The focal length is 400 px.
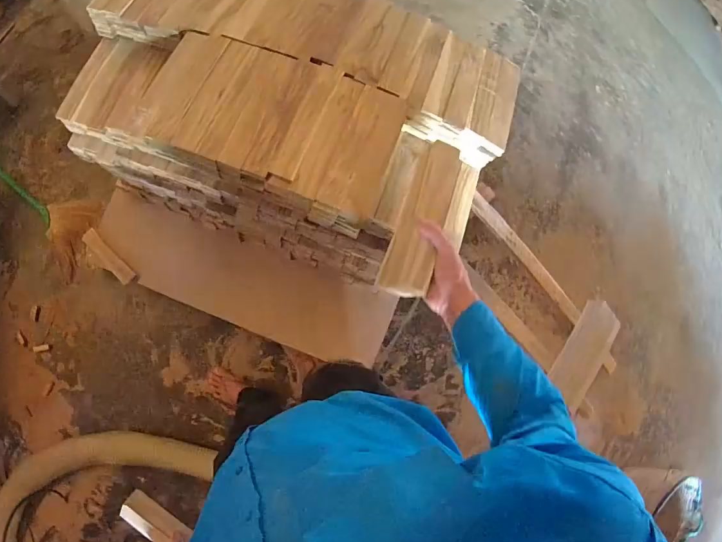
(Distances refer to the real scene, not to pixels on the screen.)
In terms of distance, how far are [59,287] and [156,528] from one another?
1167 millimetres

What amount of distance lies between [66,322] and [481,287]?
1724 millimetres

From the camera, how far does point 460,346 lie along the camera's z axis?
1.813 feet

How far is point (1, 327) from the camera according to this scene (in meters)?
1.140

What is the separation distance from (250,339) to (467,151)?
1.006 meters

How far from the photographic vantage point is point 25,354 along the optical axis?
117.2 cm

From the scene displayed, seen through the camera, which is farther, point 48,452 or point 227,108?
point 48,452

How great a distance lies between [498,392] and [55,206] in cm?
167.5

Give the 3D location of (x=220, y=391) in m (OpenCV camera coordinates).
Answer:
(-0.510, 0.443, 1.348)

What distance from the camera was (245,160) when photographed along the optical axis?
0.622 metres

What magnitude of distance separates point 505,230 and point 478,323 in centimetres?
112.3

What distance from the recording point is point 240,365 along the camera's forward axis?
1380 mm

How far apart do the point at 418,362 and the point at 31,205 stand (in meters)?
1.778

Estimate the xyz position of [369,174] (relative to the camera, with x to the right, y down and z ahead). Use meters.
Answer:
(0.017, -0.165, 0.668)

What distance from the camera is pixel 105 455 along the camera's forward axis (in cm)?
121.8

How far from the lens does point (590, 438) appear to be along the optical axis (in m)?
1.705

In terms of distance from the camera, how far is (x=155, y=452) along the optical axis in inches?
50.25

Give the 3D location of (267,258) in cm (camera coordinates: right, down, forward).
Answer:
(-57.1, -7.9, 239.5)

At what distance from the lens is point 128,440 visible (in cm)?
125.4
